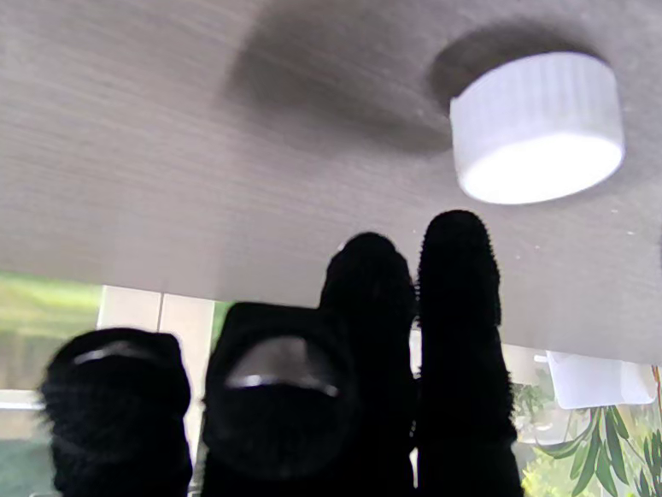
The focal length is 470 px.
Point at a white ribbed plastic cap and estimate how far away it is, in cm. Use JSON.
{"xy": [536, 116], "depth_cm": 8.2}
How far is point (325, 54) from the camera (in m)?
0.086
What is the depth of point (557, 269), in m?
0.219
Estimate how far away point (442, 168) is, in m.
0.125
